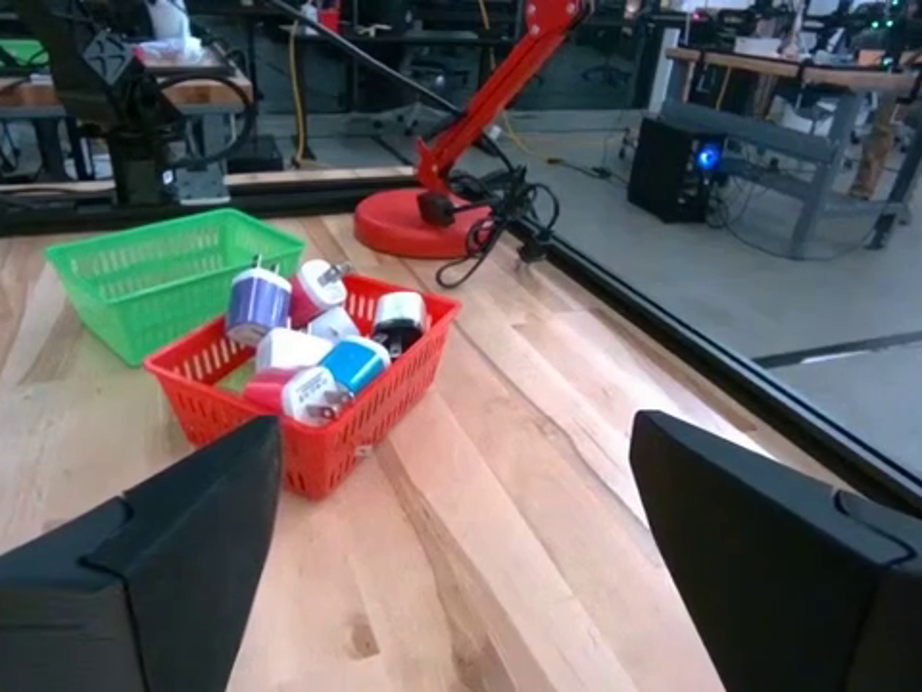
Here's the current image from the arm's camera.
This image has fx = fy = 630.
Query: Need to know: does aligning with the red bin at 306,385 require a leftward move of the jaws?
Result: Yep.
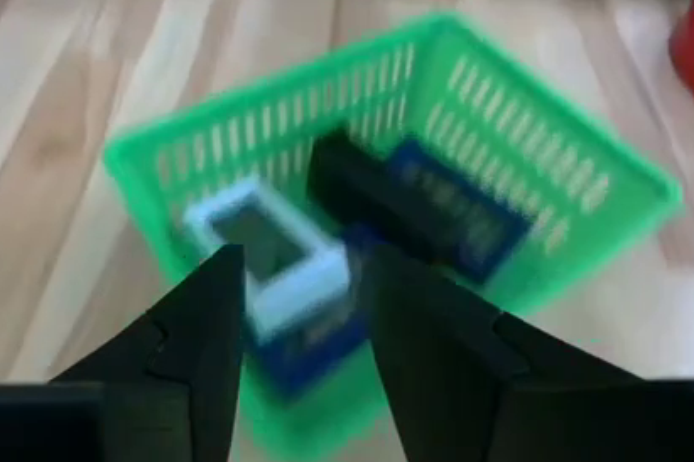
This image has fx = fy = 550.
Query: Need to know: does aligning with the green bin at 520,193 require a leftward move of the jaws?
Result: Nope.
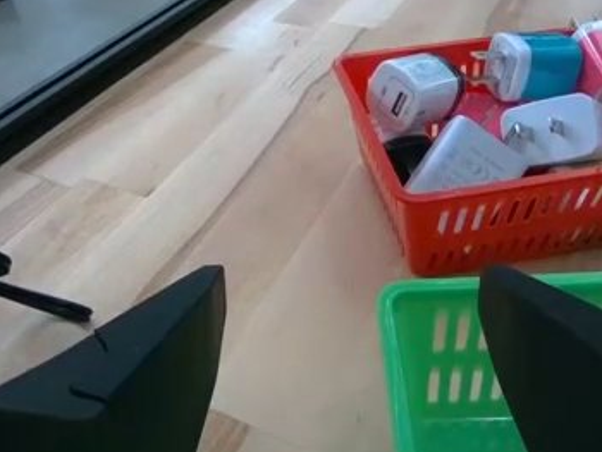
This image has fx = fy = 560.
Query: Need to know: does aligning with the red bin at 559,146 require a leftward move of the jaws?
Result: Nope.
